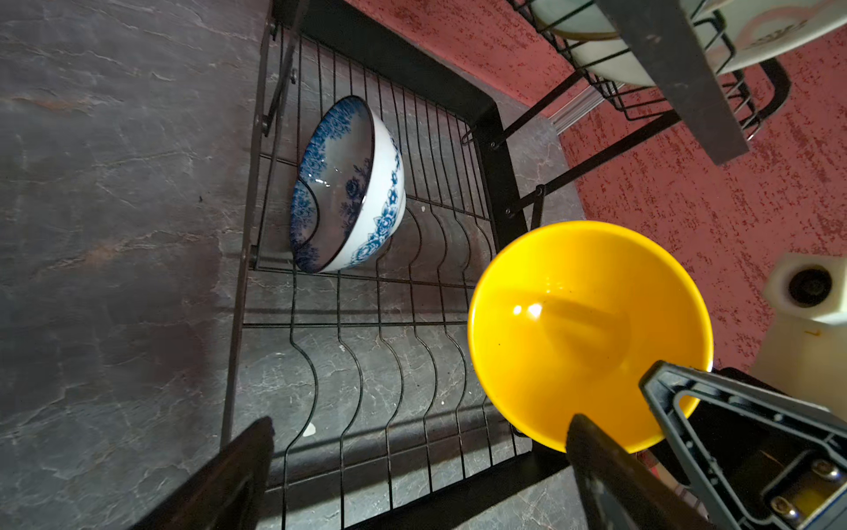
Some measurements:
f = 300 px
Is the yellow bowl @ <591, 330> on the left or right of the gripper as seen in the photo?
Right.

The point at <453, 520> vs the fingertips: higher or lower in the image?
Lower.

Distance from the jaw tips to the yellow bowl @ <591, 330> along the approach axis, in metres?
0.082 metres.

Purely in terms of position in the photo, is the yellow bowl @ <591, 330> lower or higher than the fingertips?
Higher.

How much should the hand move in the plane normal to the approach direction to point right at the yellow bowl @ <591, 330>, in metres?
Right: 0.106 metres; down: 0.028 metres.

